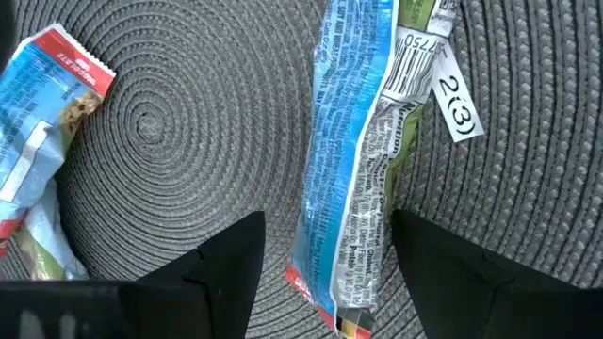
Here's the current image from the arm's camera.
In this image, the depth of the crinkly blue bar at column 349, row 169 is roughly 0.090 m.
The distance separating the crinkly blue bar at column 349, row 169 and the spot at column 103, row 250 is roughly 0.168 m.
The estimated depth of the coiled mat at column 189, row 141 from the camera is 0.144 m.
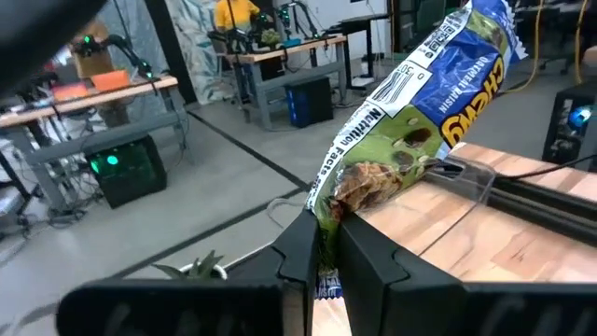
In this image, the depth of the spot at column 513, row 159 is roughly 0.569 m.
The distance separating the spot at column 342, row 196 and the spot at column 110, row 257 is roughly 2.134 m.
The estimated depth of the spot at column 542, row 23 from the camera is 2.961 m.
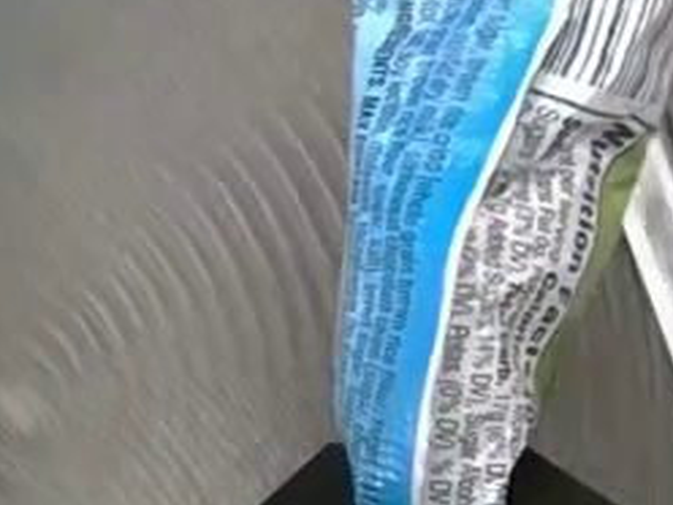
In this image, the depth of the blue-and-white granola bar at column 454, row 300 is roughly 0.086 m.
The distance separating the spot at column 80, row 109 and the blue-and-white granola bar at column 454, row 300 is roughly 0.112 m.
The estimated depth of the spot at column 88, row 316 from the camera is 0.171 m.
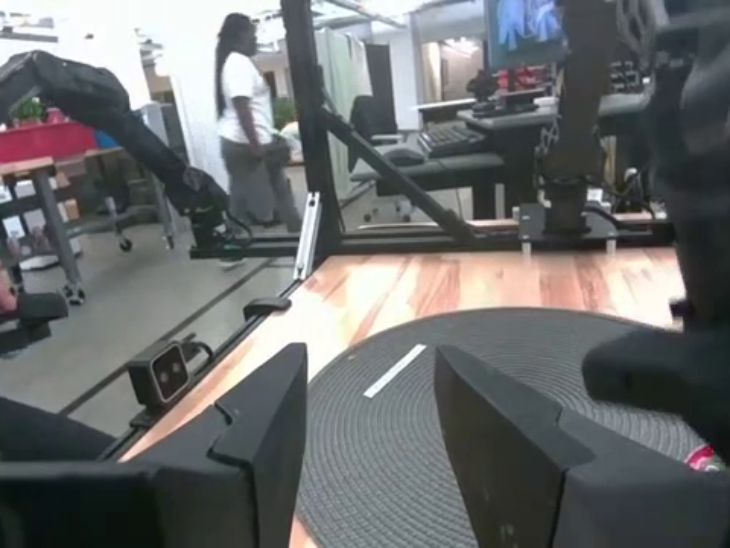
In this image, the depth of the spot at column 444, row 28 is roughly 3.873 m.
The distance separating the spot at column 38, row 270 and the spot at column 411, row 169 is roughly 3.887 m.
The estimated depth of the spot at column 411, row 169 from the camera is 1.272 m.
